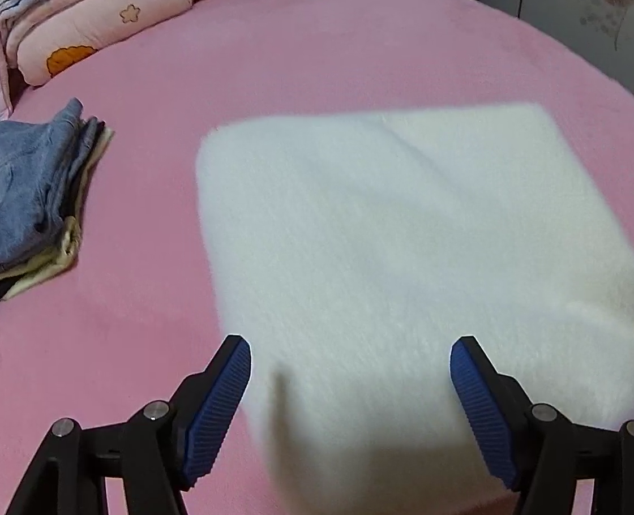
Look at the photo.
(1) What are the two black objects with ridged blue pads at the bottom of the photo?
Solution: Gripper fingers
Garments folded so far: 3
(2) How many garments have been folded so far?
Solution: 3 garments
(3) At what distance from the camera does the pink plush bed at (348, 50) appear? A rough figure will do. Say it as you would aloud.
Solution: Forty-nine centimetres
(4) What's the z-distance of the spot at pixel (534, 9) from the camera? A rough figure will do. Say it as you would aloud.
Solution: One hundred centimetres
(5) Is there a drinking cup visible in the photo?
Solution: No, there is no drinking cup visible.
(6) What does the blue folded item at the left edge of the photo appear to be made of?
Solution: Denim fabric
